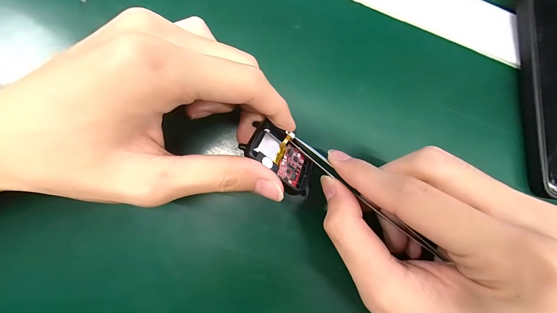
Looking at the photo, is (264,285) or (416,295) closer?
(416,295)

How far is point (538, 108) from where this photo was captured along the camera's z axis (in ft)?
0.56

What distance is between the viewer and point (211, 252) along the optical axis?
162 millimetres

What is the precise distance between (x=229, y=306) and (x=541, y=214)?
0.17 m

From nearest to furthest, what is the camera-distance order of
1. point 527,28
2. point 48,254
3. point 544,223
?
point 544,223, point 48,254, point 527,28

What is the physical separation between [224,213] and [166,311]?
73 mm

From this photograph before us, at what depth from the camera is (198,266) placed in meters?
0.16

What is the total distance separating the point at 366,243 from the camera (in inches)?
4.72

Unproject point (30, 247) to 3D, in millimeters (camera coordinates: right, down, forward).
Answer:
(-151, 56, 148)

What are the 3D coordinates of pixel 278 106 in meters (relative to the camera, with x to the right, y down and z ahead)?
(0.000, -0.028, 0.136)

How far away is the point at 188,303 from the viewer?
0.523ft

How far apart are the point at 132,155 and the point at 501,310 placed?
0.16 meters

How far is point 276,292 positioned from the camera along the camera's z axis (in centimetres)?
16.5

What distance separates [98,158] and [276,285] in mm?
131

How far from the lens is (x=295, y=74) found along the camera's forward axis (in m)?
0.23

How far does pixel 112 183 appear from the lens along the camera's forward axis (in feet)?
0.35

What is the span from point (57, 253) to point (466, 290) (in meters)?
0.22

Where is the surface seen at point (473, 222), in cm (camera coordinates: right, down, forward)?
(7.6, 2.6, 9.5)

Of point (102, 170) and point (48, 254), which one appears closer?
point (102, 170)

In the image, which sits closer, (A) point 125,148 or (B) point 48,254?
(A) point 125,148

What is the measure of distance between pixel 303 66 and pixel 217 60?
5.62 inches

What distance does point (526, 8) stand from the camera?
176 millimetres

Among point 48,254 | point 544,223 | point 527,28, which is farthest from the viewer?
point 527,28
